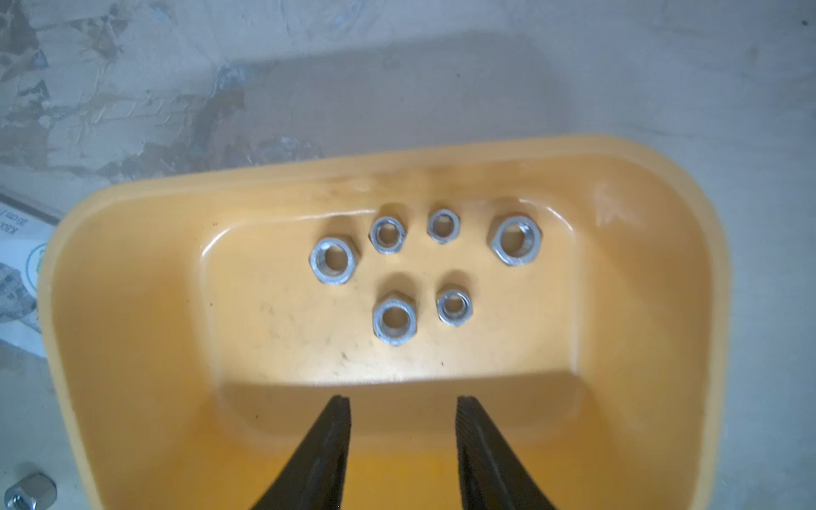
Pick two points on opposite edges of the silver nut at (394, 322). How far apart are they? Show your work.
Real size ≈ 2.7 cm
Edge pixels: (394, 292), (394, 345)
Size in the image = 345 - 292 = 53 px
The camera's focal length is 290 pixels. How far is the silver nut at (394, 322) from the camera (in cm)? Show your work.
Distance = focal length · real size / size in the image = 290 · 2.7 / 53 = 14.8 cm
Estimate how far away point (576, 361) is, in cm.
16.5
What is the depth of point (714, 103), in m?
0.145
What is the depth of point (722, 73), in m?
0.143
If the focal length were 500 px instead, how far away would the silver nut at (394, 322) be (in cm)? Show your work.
Distance = focal length · real size / size in the image = 500 · 2.7 / 53 = 25.5 cm
